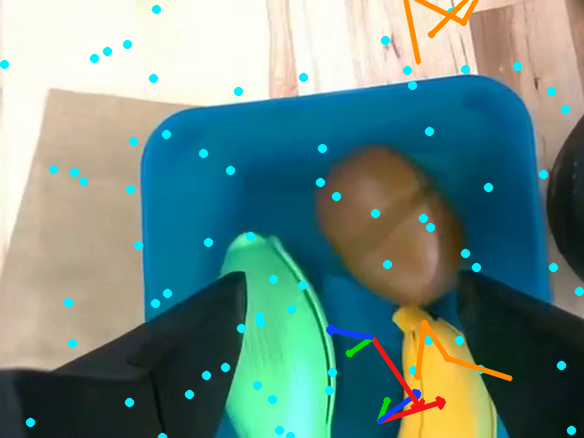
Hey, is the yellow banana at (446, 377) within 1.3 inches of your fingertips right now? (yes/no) no
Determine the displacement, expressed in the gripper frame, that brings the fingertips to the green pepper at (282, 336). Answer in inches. Should be 1.0 inches left, 1.4 inches down and 1.0 inches forward.
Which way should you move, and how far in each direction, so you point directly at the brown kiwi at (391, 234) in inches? Move 0.6 inches right and 0.0 inches up.
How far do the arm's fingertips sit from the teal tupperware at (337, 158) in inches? I estimate 3.0 inches.
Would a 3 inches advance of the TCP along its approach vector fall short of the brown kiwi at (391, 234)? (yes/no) no
